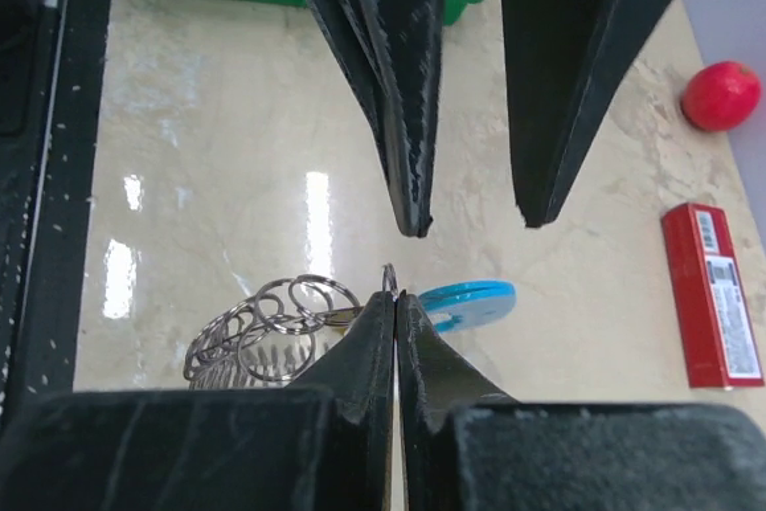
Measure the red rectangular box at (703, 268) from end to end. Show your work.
Real size ≈ 18.4 cm
Endpoints: (691, 204), (727, 387)
Size in pixels = √((727 - 691)² + (387 - 204)²) = 187 px
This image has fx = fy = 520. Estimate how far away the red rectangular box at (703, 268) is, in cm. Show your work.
Distance = focal length × real size / size in pixels = 520 × 18.4 / 187 = 51.2 cm
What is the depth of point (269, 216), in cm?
45.2
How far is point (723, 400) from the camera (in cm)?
52.0
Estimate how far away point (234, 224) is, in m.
0.442
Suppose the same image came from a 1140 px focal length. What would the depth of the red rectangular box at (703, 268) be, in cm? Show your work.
Distance = focal length × real size / size in pixels = 1140 × 18.4 / 187 = 112.2 cm
